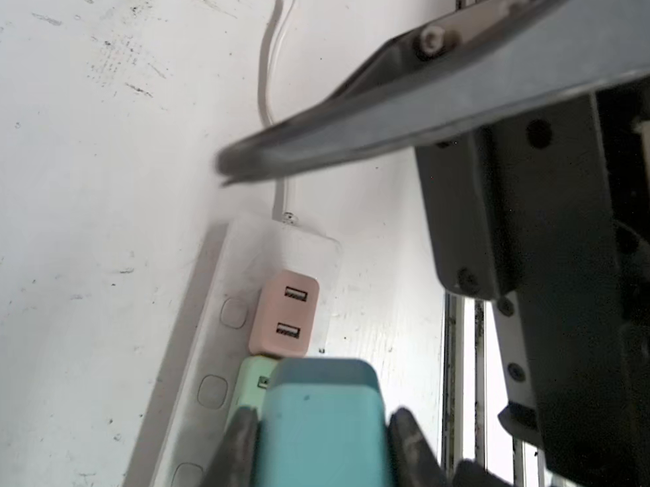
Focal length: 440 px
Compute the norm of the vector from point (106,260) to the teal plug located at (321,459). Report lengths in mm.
256 millimeters
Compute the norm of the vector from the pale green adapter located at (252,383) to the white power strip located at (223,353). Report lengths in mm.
49 millimeters
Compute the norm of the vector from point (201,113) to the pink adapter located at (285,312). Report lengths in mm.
173 millimeters
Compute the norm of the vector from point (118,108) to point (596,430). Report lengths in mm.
326 millimeters
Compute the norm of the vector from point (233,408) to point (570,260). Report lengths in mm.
179 millimeters
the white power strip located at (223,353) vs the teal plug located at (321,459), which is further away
The white power strip
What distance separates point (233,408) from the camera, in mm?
237 millimeters
